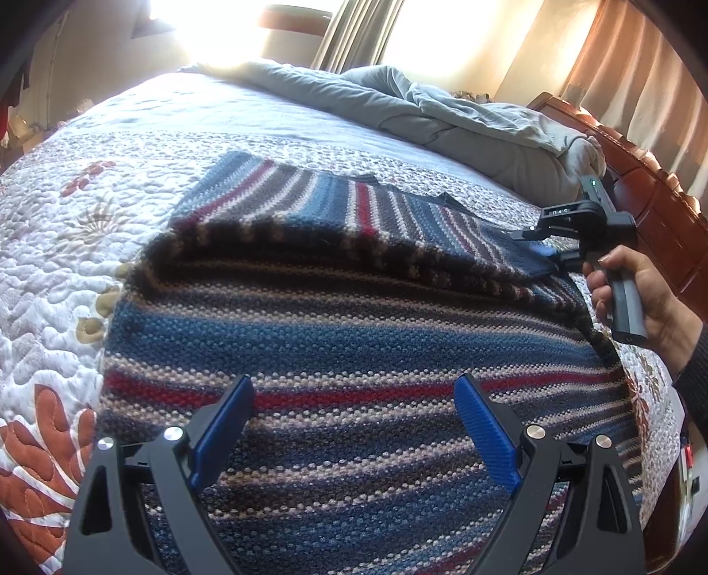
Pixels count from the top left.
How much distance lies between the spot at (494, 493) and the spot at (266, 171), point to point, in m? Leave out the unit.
0.324

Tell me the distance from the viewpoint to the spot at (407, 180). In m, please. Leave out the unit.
0.421

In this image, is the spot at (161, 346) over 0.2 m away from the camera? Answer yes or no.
no

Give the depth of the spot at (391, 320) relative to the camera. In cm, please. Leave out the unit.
17.4

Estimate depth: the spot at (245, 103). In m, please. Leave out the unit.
0.579

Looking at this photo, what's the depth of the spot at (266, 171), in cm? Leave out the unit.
24.3

